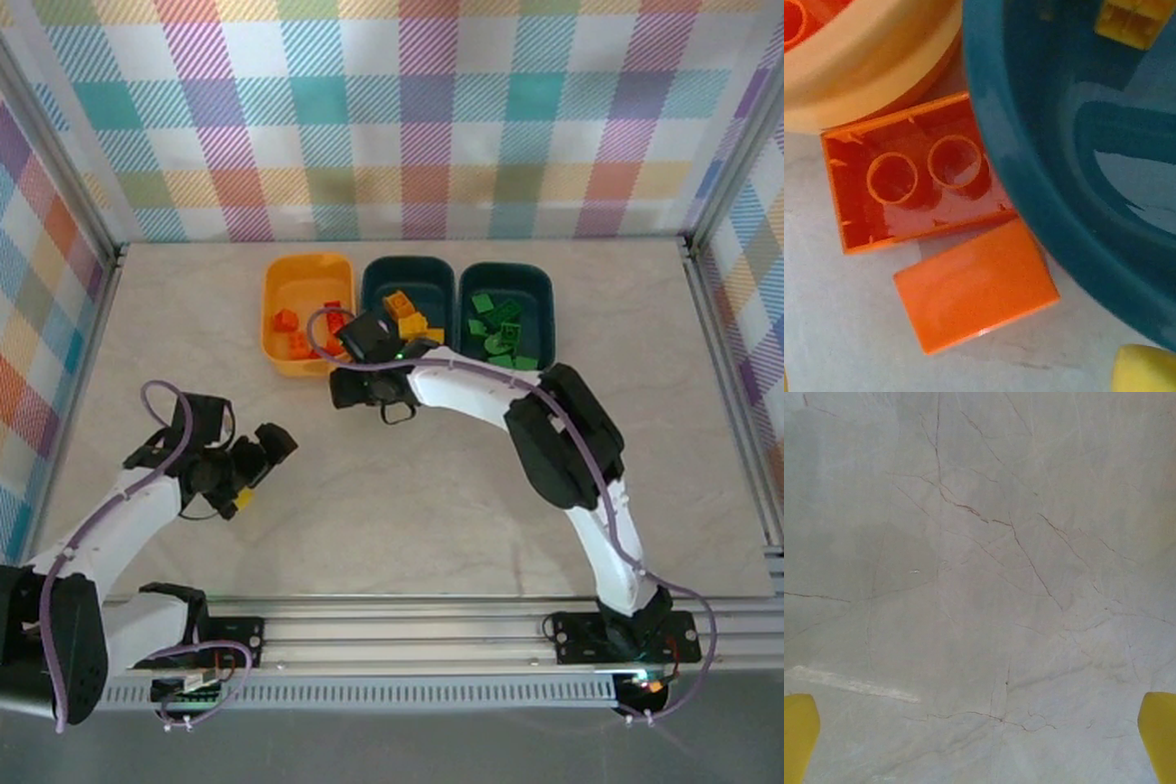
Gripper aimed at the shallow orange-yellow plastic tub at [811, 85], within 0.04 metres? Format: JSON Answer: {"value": false}
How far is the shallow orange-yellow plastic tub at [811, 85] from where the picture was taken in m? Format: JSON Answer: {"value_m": 0.069}
